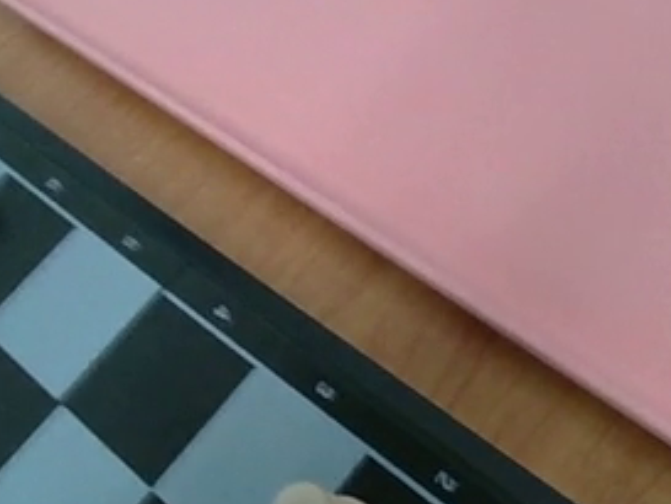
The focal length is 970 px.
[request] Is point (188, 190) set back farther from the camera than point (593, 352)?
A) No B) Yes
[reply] B
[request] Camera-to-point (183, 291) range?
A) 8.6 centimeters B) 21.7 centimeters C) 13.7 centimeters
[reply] B
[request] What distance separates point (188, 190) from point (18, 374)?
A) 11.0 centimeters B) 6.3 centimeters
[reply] B
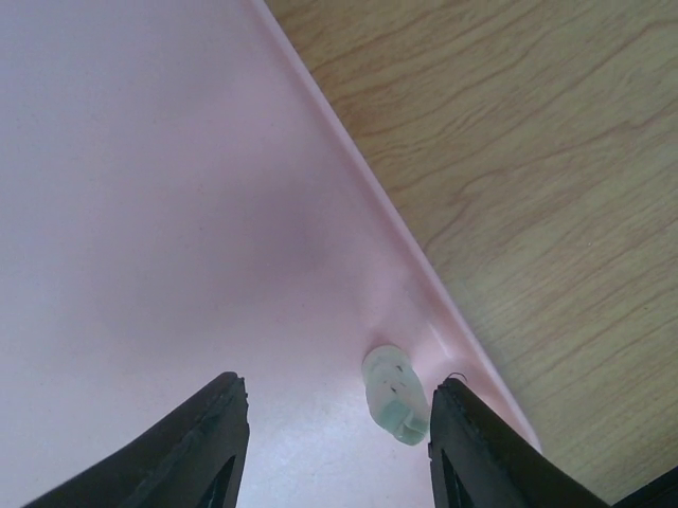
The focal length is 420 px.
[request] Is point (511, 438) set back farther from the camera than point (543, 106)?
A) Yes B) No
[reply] B
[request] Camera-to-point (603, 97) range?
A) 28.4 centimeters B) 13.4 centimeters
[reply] B
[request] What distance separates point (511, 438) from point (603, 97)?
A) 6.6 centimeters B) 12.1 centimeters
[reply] B
